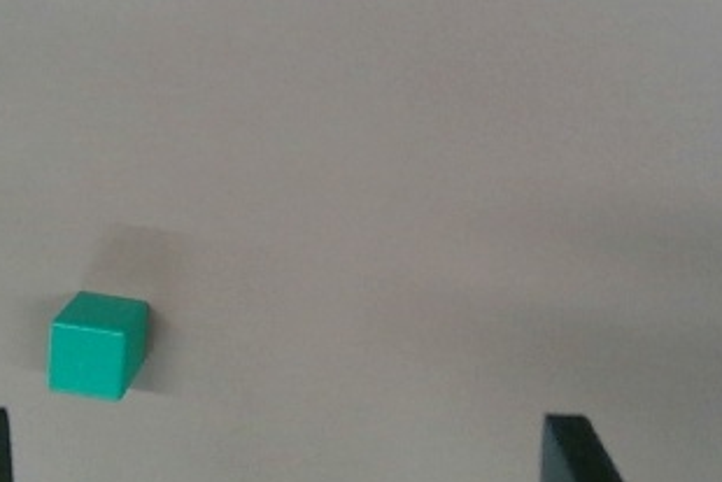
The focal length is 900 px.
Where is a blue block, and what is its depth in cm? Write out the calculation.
Pixel: (98, 336)
Opposite edges: (88, 393), (104, 297)
Size in pixels = sqrt((104 - 88)^2 + (393 - 297)^2) = 97 px
Real size ≈ 6.2 cm
Distance from the camera = focal length * real size / size in pixels = 900 * 6.2 / 97 = 57.5 cm
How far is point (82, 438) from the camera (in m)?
0.64
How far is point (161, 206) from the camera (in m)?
0.60
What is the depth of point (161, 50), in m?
0.58
